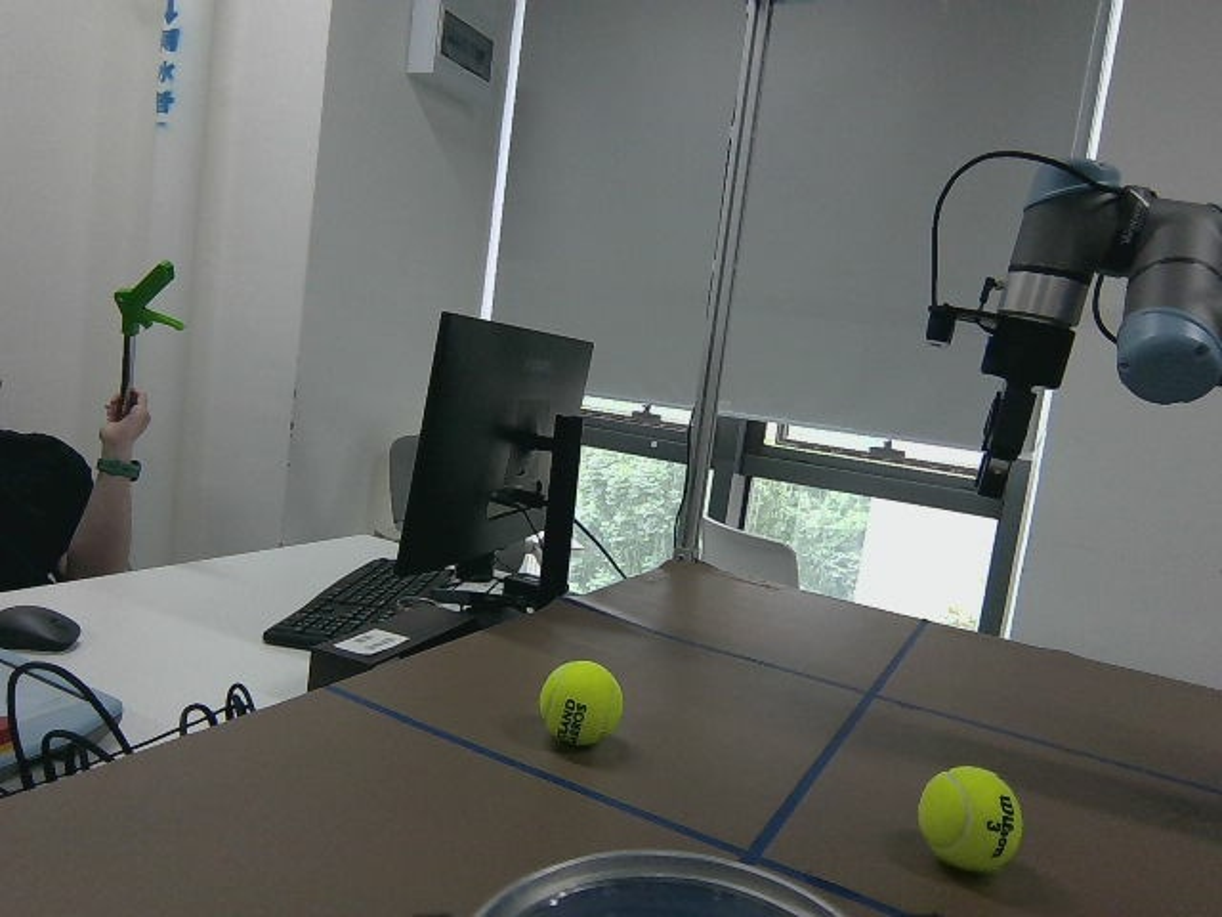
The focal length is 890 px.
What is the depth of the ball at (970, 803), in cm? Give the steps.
Real span ≈ 6.7 cm
Opposite edges: (970, 767), (970, 870)
Span in pixels = 870 - 767 = 103 px
Depth = focal length × real span / span in pixels = 890 × 6.7 / 103 = 57.9 cm
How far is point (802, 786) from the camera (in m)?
0.714
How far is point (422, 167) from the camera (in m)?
2.656
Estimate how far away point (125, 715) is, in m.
0.894
